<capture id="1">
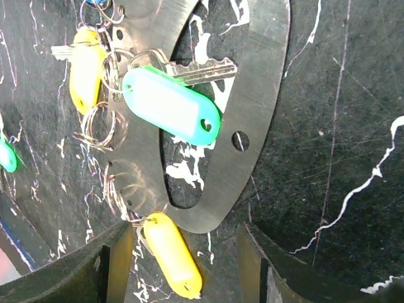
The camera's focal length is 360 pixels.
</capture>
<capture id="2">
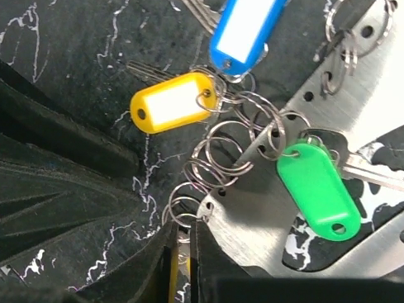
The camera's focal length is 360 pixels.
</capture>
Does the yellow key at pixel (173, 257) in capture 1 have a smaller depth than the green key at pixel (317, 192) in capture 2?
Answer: No
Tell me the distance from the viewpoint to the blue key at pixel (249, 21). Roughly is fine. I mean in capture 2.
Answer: Around 14 centimetres
